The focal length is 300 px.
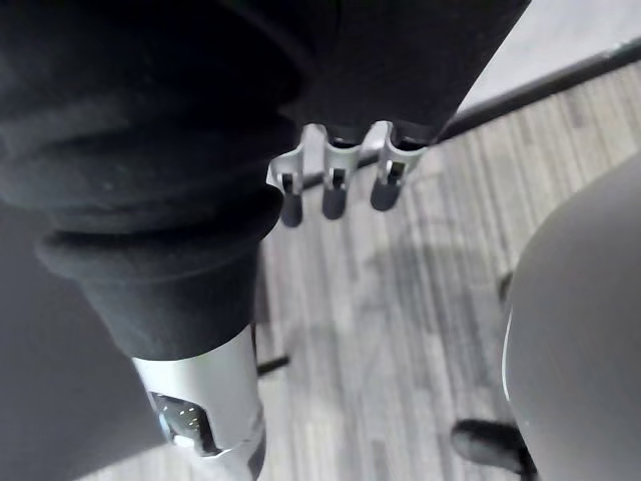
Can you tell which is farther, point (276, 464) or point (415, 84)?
point (276, 464)

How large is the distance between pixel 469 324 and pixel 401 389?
0.184 meters

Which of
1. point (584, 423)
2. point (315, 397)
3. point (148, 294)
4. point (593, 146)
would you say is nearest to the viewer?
point (148, 294)

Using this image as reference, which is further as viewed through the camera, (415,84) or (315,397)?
(315,397)

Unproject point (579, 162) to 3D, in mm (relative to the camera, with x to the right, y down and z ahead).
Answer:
(440, -146, 492)

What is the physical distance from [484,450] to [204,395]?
61.6 centimetres

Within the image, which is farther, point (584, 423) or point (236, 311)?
point (584, 423)

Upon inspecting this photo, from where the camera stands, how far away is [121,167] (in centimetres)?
4.1

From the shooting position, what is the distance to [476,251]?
0.556 metres

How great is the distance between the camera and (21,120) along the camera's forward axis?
0.036 m

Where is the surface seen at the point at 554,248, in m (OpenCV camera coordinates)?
(0.116, -0.002, 0.144)

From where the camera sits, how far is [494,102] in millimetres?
489

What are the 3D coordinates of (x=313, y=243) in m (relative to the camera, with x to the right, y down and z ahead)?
(0.007, -0.022, 0.737)

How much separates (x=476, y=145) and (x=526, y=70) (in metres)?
0.159

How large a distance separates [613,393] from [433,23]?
0.472ft

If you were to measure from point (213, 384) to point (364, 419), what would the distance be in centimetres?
66.5

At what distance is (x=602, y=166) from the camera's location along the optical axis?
476 mm

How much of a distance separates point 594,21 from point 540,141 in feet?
0.655

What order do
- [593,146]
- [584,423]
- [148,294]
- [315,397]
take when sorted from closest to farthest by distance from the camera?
[148,294] < [584,423] < [593,146] < [315,397]

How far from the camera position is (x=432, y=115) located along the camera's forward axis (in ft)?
0.268

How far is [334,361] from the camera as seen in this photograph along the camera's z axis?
2.225 ft

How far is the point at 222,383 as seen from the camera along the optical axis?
0.064 m

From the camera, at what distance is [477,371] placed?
1.759ft
